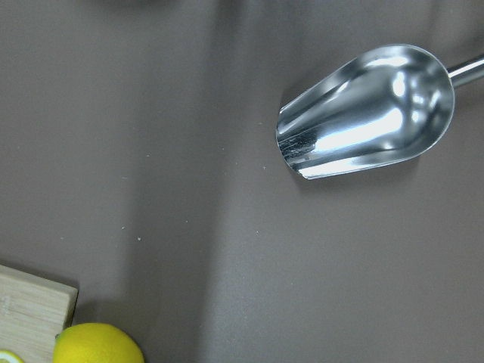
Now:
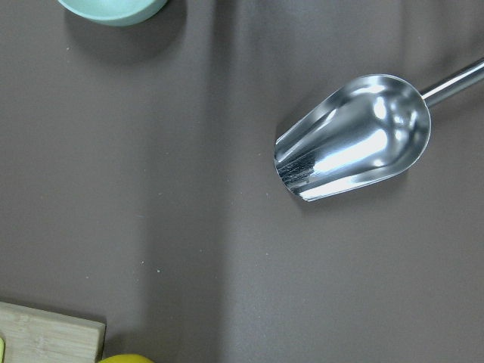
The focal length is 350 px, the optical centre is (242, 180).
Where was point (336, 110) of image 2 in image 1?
[348, 83]
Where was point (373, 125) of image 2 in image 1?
[388, 103]
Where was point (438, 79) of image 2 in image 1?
[465, 59]
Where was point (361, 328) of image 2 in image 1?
[348, 319]
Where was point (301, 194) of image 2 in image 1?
[301, 171]
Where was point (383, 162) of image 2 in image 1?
[394, 145]
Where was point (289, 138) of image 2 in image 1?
[294, 108]
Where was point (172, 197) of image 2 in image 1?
[160, 160]
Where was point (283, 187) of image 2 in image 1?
[282, 161]
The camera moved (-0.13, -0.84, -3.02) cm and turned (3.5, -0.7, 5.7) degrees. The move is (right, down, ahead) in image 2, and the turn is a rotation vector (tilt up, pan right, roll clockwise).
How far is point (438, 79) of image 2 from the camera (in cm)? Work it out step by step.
Match in image 1: (465, 59)
Lens distortion: small
Corrected for the turn = (465, 59) rotated by (-3.5, 0.7, -5.7) degrees = (454, 60)
Parallax in y = 60 - 79 = -19 px
Pixels from centre = 60 - 180 = -120 px
Depth = (focal length * move down - pixels from centre * move ahead) / parallax = (350 * (-0.84) - (-120) * (-3.02)) / (-19) = (-294 - 362.4) / (-19) = -656.4 / (-19) = 34.5 cm
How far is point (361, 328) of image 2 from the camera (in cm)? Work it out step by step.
Match in image 1: (348, 319)
Lens distortion: small
Corrected for the turn = (348, 319) rotated by (-3.5, 0.7, -5.7) degrees = (370, 333)
Parallax in x = 370 - 361 = 9 px, too small to triangulate
Depth by eye: about 35.8 cm
